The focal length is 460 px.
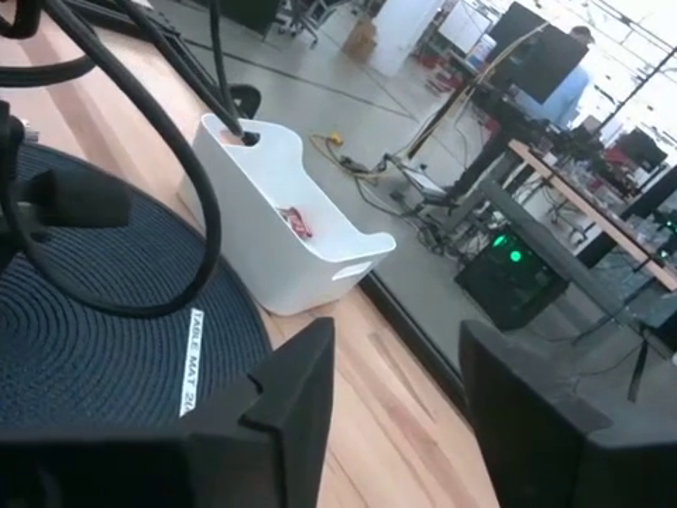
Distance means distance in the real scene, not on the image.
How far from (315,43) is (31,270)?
544.5 cm

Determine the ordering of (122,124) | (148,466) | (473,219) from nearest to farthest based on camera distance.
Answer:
1. (148,466)
2. (122,124)
3. (473,219)

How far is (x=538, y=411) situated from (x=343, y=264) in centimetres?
32.7

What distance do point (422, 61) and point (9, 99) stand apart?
14.679 ft

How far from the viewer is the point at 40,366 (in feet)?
0.874

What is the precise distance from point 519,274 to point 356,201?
1098 millimetres

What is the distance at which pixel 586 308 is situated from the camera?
293.5cm

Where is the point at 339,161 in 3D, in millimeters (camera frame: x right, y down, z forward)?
(10, -662, 3293)

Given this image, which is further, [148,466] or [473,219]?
[473,219]

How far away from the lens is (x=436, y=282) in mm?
2725

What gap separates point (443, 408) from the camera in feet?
1.475

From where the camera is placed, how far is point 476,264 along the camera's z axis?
9.253 feet

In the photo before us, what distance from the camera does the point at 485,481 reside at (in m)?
0.408

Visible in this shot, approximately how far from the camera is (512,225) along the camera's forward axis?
9.069ft

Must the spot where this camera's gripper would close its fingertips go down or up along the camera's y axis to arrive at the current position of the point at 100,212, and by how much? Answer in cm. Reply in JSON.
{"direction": "up", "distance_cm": 4.2}

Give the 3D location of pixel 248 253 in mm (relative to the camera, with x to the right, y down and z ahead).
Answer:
(-78, -1, 406)

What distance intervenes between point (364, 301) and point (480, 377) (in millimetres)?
422

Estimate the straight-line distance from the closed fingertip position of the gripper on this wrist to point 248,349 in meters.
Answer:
0.276

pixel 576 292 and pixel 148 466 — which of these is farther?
pixel 576 292

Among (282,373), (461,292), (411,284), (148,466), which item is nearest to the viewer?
(148,466)

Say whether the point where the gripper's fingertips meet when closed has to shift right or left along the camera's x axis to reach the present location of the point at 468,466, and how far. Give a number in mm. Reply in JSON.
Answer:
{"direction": "right", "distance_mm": 105}

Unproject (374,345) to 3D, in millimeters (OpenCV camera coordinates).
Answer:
(37, 92, 462)

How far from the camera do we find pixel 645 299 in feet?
8.716

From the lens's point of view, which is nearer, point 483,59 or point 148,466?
point 148,466

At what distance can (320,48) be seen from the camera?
5.190 m

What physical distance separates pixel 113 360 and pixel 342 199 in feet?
8.494

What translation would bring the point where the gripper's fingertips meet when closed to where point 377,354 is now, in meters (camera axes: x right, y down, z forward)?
(0.024, 0.080, 0.344)
